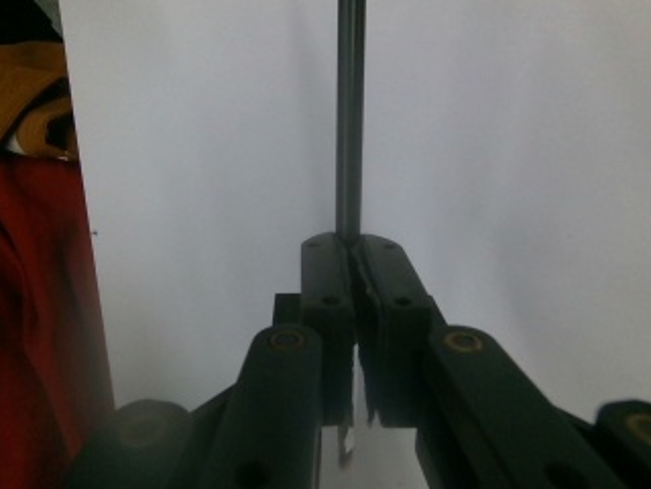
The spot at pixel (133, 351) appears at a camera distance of 17.6 cm.
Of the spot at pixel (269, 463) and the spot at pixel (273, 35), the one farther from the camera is the spot at pixel (273, 35).
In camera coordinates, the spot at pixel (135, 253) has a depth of 18.1 cm.
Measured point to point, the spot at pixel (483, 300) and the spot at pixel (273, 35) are 13.3 cm apart.
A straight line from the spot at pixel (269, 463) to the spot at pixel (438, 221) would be 13.0 cm long.
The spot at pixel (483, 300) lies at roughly 15.6 cm from the camera.
